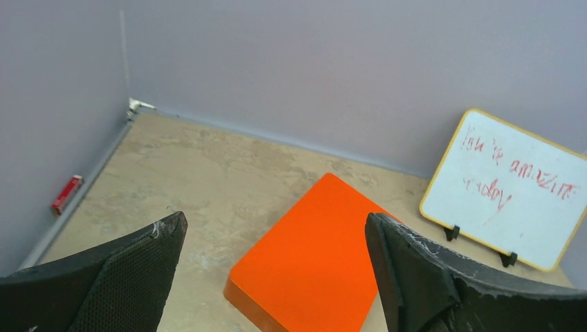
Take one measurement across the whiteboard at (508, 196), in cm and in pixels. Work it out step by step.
True size ~ 27.7 cm
Edge pixels: (486, 245), (536, 135)
Size in the image = sqrt((536 - 486)**2 + (245 - 135)**2) = 121 px
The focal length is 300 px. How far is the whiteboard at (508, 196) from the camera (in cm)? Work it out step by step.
Depth = focal length * true size / size in the image = 300 * 27.7 / 121 = 68.7 cm
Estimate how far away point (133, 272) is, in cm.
9.8
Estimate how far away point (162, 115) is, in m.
0.72
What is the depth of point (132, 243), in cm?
9.8
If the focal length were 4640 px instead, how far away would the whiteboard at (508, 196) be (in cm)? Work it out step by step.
Depth = focal length * true size / size in the image = 4640 * 27.7 / 121 = 1062.2 cm
